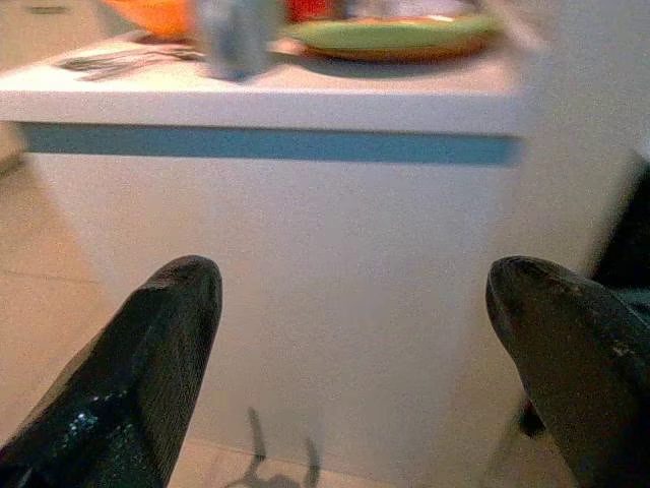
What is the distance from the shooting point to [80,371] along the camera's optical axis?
0.06 m

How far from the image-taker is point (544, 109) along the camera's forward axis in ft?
1.04

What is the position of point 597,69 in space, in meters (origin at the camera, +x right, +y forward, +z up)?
(0.197, 0.292, 0.122)

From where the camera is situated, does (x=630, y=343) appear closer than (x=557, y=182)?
Yes

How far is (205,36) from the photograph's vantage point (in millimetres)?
373

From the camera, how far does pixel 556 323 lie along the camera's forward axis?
0.250 feet

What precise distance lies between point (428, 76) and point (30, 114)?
40.0 cm

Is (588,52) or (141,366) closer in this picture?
(141,366)

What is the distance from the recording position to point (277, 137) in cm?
39.0

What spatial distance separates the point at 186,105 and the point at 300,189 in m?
0.13

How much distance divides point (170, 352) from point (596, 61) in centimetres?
34.3

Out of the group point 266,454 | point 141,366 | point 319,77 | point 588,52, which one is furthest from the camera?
point 266,454

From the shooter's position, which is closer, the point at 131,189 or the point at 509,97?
the point at 509,97

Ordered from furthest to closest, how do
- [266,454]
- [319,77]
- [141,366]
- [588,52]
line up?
1. [266,454]
2. [319,77]
3. [588,52]
4. [141,366]

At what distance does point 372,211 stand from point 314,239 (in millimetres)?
77

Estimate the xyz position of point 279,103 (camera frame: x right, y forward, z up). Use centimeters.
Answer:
(-3.8, 36.2, 12.1)

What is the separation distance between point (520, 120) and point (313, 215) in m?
0.21

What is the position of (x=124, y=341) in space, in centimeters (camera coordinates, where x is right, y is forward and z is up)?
(-3.2, 6.6, -1.6)

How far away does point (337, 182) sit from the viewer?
15.97 inches

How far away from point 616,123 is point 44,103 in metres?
0.52

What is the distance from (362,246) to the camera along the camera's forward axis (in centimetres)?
44.7

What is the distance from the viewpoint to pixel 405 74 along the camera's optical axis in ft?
1.22

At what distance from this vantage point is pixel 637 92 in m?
0.29
